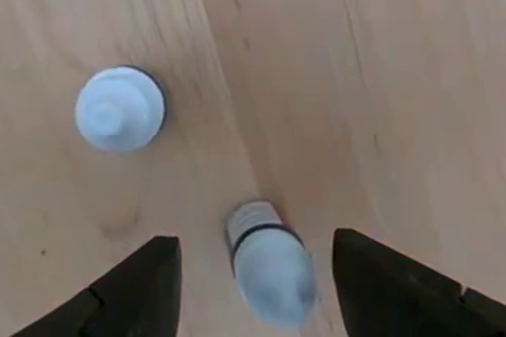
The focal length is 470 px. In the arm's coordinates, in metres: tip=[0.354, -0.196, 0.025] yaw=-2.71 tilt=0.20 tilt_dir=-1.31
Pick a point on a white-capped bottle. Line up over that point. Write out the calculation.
White-capped bottle: at (269, 268)
Going straight down, the gripper lands at: (258, 247)
Error right in the image ≈ 0.001 m
Error up in the image ≈ 0.000 m
Image right, in the arm's axes = (cos(yaw), sin(yaw)) = (cos(-2.71), sin(-2.71)) = (-0.908, -0.418)
Image up, in the arm's axes = (-sin(yaw), cos(yaw)) = (0.418, -0.908)
Move = error right · image right + error up · image up = 0.001 · (-0.908, -0.418) + 0.000 · (0.418, -0.908) = (-0.001, 0.000) m
New position = tip + move = (0.354, -0.196) + (-0.001, 0.000) = (0.353, -0.196) m
Length of the move = √((-0.001)² + 0.000²) = 0.001 m
Lined up to begin with (within 0.02 m)? 0.001 < 0.02, so yes
